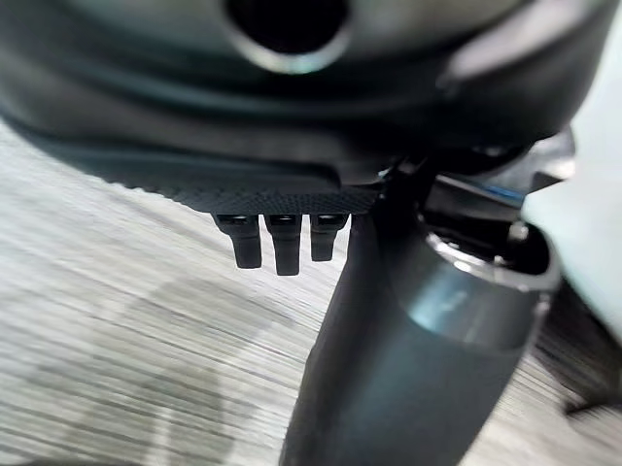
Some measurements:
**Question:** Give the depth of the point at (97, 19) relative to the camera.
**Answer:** 38 millimeters

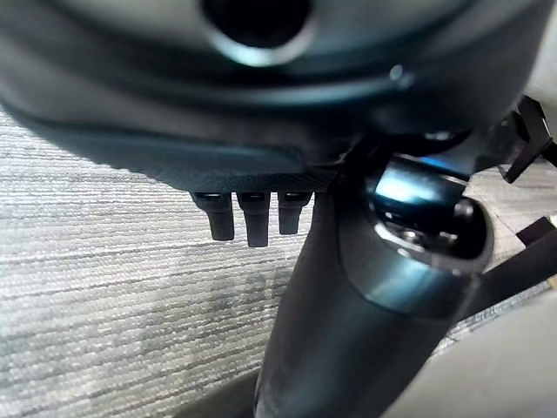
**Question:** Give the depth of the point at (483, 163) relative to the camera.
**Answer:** 65 millimeters

